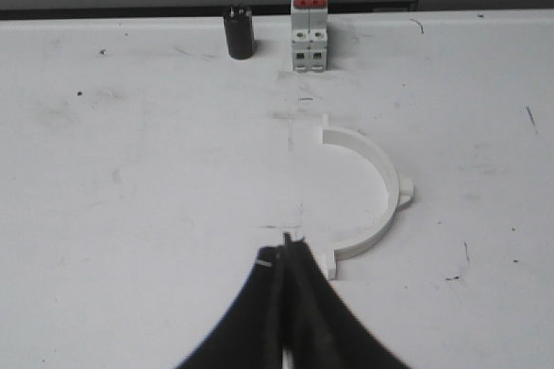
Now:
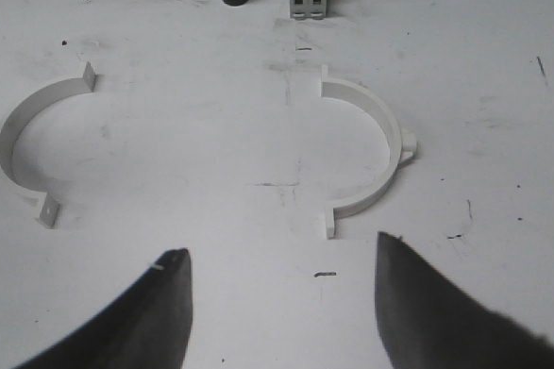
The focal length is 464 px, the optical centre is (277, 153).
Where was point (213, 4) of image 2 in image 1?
[221, 58]
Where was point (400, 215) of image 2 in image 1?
[399, 257]
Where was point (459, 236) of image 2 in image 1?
[457, 278]
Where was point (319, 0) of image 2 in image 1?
[319, 55]
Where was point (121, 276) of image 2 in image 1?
[127, 317]
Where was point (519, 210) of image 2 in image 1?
[515, 253]
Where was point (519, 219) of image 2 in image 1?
[515, 261]
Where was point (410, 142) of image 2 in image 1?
[407, 187]
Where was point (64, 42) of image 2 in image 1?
[80, 93]
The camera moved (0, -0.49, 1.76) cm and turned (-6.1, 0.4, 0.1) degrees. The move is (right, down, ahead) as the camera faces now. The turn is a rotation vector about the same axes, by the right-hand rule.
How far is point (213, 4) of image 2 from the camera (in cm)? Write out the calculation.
In image 1: (221, 58)
Lens distortion: small
With the camera's turn undone = (221, 58) rotated by (6.1, -0.4, -0.1) degrees = (216, 5)
Parallax in x = 216 - 213 = 3 px, too small to triangulate
Depth by eye ≈ 47.5 cm
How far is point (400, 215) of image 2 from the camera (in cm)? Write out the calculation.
In image 1: (399, 257)
Lens distortion: small
With the camera's turn undone = (399, 257) rotated by (6.1, -0.4, -0.1) degrees = (394, 206)
Parallax in y = 206 - 215 = -9 px, too small to triangulate
Depth by eye ≈ 34.8 cm
